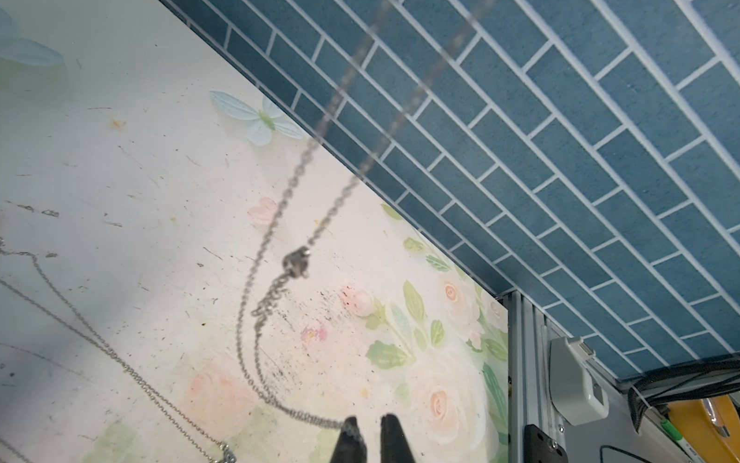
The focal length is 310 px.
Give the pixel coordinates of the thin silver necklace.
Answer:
(296, 261)

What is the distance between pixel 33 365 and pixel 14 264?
0.064 meters

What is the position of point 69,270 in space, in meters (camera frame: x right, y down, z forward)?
(-0.204, 0.025, 0.212)

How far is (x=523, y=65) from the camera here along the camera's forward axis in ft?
1.182

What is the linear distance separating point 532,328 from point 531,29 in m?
0.403

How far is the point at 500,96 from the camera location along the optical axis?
386mm

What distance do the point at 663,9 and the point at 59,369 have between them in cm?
55.0

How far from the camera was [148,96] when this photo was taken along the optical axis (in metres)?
0.316

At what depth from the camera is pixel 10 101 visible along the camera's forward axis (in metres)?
0.245

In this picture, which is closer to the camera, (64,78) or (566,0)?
(64,78)

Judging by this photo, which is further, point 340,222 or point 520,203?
point 520,203

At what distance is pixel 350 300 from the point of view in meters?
0.332

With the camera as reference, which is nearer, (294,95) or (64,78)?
(64,78)

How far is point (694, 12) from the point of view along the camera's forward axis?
11.65 inches

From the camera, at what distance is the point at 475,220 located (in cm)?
49.3

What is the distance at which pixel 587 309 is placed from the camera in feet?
1.711

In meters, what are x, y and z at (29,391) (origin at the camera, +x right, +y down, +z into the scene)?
(-0.193, 0.084, 0.174)

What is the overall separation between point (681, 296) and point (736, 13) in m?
0.345
